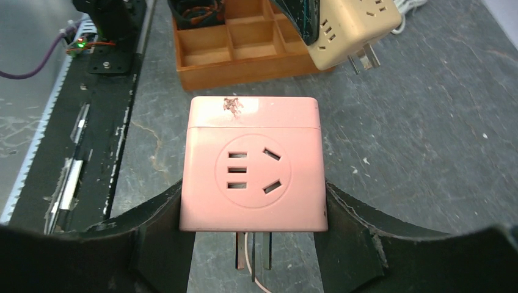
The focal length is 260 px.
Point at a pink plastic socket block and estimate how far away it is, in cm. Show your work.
Pixel: (254, 186)
Edges: (184, 164), (322, 164)
Size in pixels = 322 - 184 = 138 px
Real size ≈ 5.7 cm
Depth = focal length × real size / size in pixels = 260 × 5.7 / 138 = 10.7 cm
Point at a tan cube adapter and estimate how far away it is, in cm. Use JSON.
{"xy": [358, 21], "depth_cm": 18.2}
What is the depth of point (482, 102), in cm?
43.9
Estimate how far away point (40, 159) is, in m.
0.364
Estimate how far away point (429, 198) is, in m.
0.358
